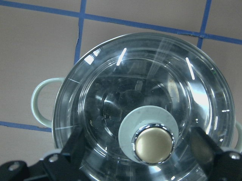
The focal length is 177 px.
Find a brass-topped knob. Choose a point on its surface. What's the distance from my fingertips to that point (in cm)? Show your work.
Where the fingertips would meet: pixel (136, 132), depth ≈ 15.9 cm
Brass-topped knob: pixel (153, 141), depth ≈ 17.2 cm
Ahead = object depth - fingertip depth = 17.2 - 15.9 = 1.3 cm
Right of the fingertips ≈ 1.7 cm
Down from the fingertips ≈ 1.2 cm
Straight-line distance = √(ahead² + right² + down²) = √(1.3² + 1.7² + 1.2²) = 2.5 cm
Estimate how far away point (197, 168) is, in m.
0.25
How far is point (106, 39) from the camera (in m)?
0.35
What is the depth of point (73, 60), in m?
0.35
